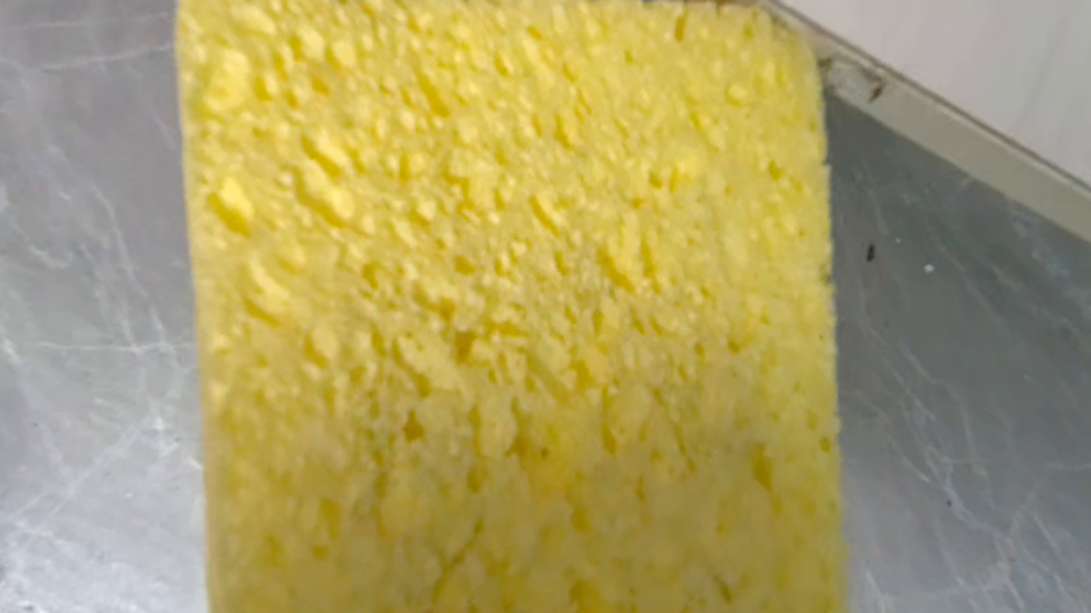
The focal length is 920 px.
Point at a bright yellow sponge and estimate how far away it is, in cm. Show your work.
Location: (504, 192)
Edges: (211, 544), (837, 513)
Apparent size = √((837 - 211)² + (544 - 513)²) = 627 px
Actual size ≈ 7.6 cm
Depth = focal length · actual size / apparent size = 920 · 7.6 / 627 = 11.2 cm
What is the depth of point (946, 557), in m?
0.18
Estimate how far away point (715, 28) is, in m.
0.12
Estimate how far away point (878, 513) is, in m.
0.18
